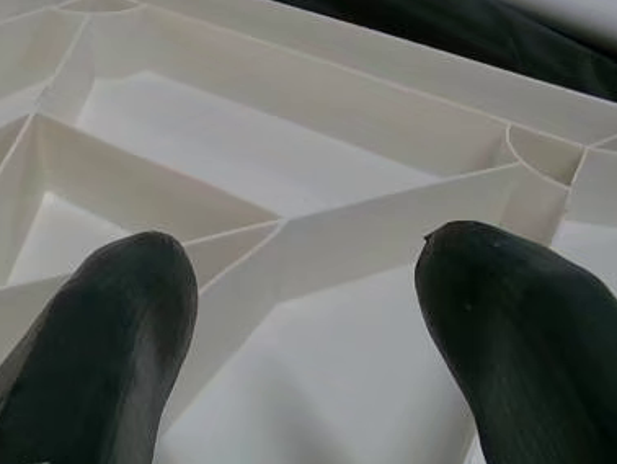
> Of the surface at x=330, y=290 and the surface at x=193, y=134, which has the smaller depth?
surface at x=330, y=290
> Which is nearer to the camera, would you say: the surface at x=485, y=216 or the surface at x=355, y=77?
surface at x=485, y=216
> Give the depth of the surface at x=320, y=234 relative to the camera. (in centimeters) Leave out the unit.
20.6
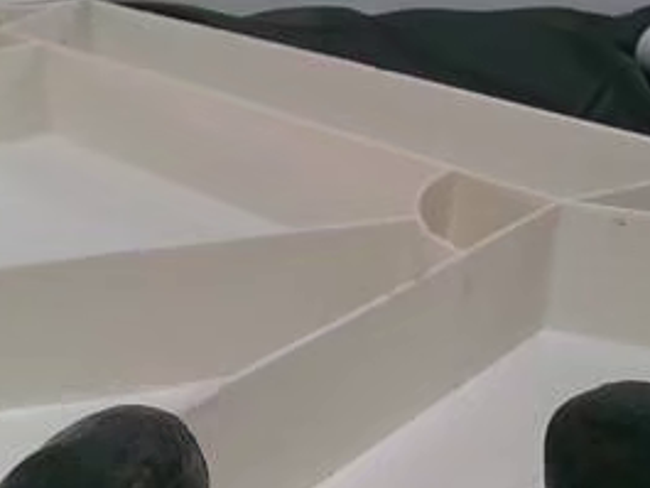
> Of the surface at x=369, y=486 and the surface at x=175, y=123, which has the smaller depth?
surface at x=369, y=486
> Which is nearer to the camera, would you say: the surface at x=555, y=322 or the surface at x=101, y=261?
surface at x=101, y=261
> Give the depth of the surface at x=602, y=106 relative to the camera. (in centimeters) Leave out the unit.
40.2
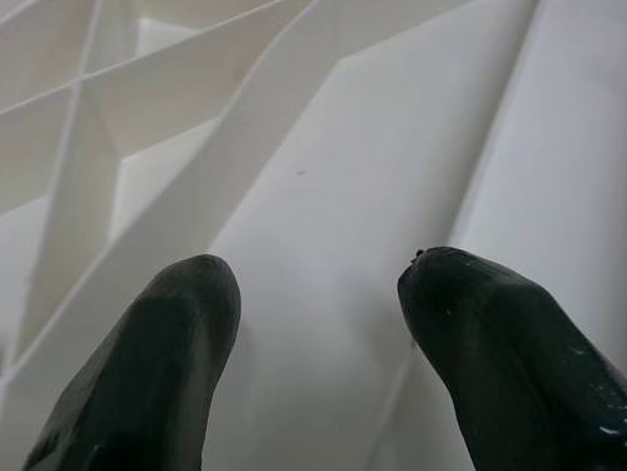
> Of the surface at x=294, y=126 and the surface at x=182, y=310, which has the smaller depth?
surface at x=182, y=310
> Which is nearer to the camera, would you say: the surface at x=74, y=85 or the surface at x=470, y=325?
surface at x=470, y=325
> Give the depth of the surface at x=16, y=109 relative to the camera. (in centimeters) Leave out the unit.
13.7
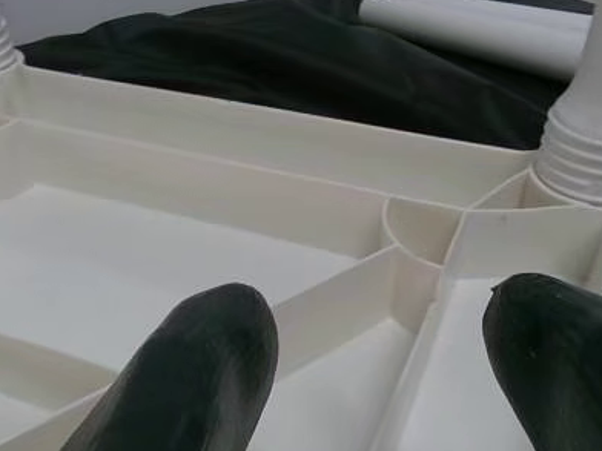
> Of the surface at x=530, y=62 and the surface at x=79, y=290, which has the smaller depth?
surface at x=79, y=290
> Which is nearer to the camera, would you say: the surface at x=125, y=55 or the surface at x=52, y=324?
surface at x=52, y=324
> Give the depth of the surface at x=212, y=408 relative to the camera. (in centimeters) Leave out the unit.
6.6
